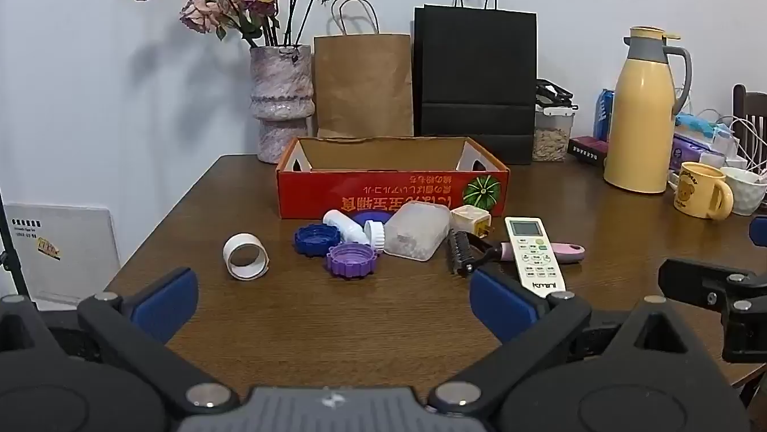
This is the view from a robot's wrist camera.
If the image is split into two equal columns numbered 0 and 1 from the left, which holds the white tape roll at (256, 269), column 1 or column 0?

column 0

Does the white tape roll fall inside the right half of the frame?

no

